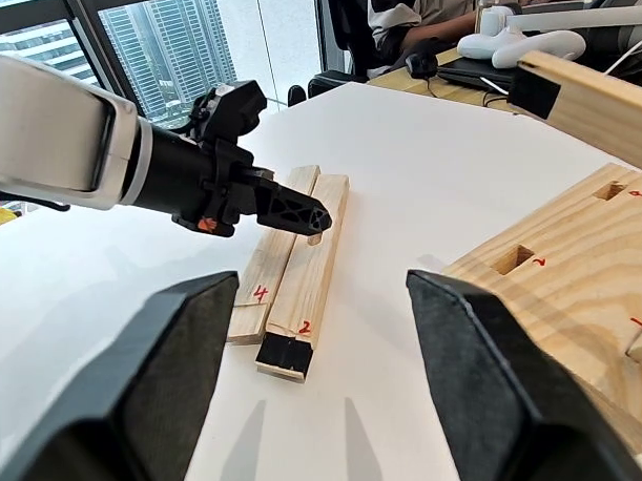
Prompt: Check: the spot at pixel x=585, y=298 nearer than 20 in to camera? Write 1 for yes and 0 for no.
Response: 1

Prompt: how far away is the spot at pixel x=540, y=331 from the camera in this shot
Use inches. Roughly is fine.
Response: It's 7 in away.

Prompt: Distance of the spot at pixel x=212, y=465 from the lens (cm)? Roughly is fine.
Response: Around 17 cm.

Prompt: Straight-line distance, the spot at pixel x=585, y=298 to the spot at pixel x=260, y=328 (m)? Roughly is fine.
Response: Estimated: 0.21 m.

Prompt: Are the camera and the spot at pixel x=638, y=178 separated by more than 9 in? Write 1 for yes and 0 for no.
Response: 1

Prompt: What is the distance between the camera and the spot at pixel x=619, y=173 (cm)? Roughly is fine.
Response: The camera is 30 cm from the spot at pixel x=619, y=173.

